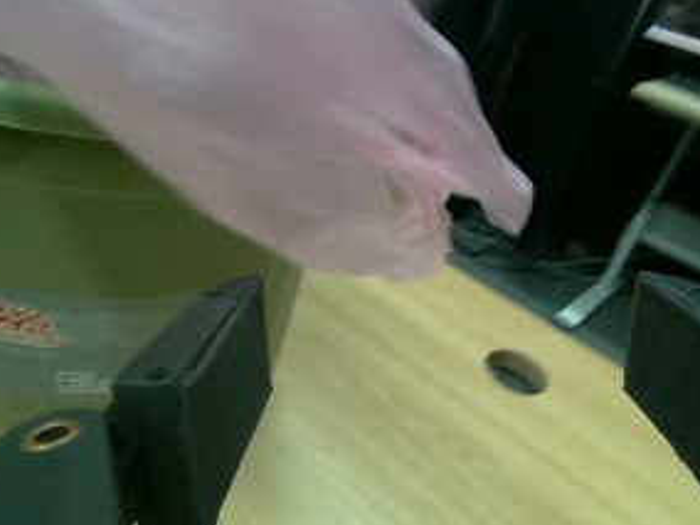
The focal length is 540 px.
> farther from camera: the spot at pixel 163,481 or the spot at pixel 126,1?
The spot at pixel 126,1.
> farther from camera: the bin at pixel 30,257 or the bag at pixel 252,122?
The bin.
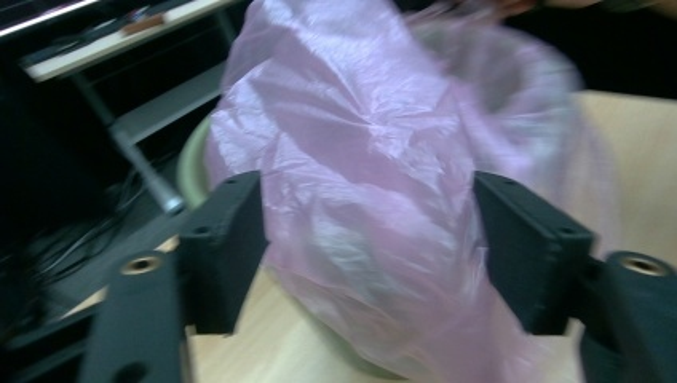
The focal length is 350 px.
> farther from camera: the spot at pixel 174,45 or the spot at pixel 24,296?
The spot at pixel 174,45.
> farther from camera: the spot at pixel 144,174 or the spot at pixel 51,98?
The spot at pixel 144,174.
